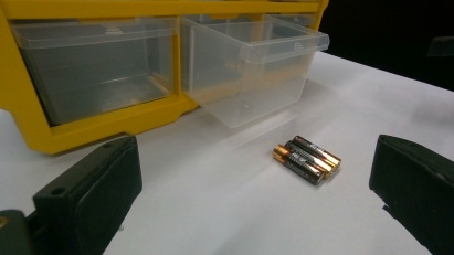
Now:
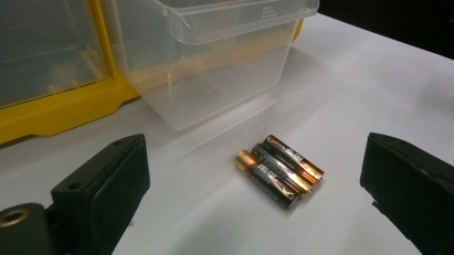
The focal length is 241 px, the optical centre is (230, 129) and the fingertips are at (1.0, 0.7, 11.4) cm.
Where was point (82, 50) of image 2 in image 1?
[150, 76]
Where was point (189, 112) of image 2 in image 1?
[242, 114]
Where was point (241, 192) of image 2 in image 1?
[278, 174]
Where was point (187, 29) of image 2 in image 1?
[253, 54]
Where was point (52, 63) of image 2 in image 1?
[131, 84]
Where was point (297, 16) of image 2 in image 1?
[315, 49]
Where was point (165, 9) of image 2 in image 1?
[239, 43]
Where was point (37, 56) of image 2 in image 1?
[120, 80]
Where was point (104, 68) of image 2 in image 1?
[171, 88]
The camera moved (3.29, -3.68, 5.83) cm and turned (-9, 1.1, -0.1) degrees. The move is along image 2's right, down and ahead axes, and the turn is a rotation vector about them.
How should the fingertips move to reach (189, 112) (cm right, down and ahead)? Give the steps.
Same point in image 1: (242, 114)
Lens distortion: small
Without the rotation = (242, 114) rotated by (9, -1.1, 0.1) degrees = (238, 75)
Disparity in x = 238 − 189 = 49 px
Pixels from centre = 238 − 230 = 8 px
Depth = (focal length × move right − pixels from centre × move ahead) / disparity = (241 × 3.29 − 8 × 5.83) / 49 = (792.89 − 46.64) / 49 = 746.25 / 49 = 15.2 cm
Right of the camera = (x − centre x) × depth / focal length = (189 − 230) × 15.2 / 241 = -2.6 cm
Down from the camera = (y − centre y) × depth / focal length = (112 − 129) × 15.2 / 241 = -1.1 cm
From the fingertips = (right, down, depth) − fingertips = (-2.6, -1.1, 15.2) − (1.0, 0.7, 11.4) = (-3.6, -1.8, 3.8) cm
Between the fingers? no
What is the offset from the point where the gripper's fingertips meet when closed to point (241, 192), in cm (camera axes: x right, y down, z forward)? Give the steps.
Same point in image 1: (278, 174)
Lens distortion: small
Without the rotation = (278, 174) rotated by (9, -1.1, 0.1) degrees = (272, 136)
Disparity in y = 136 − 192 = -56 px
Pixels from centre = 136 − 129 = 7 px
Depth = (focal length × move down − pixels from centre × move ahead) / disparity = (241 × (-3.68) − 7 × 5.83) / (-56) = (-886.88 − 40.81) / (-56) = -927.69 / (-56) = 16.6 cm
Right of the camera = (x − centre x) × depth / focal length = (241 − 230) × 16.6 / 241 = 0.8 cm
Down from the camera = (y − centre y) × depth / focal length = (192 − 129) × 16.6 / 241 = 4.3 cm
From the fingertips = (right, down, depth) − fingertips = (0.8, 4.3, 16.6) − (1.0, 0.7, 11.4) = (-0.2, 3.6, 5.2) cm
Between the fingers? no
